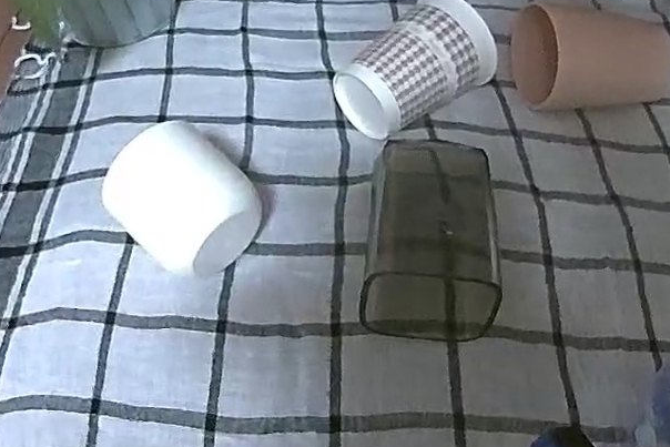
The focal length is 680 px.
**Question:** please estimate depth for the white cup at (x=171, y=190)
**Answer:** About 34.0 centimeters

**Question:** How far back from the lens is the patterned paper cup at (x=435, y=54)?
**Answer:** About 39.9 centimeters

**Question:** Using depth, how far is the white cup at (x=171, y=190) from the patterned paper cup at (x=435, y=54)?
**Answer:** About 18.8 centimeters

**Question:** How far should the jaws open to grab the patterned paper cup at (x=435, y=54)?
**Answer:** About 5.8 centimeters

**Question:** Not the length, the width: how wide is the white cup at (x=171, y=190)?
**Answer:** About 8.2 centimeters

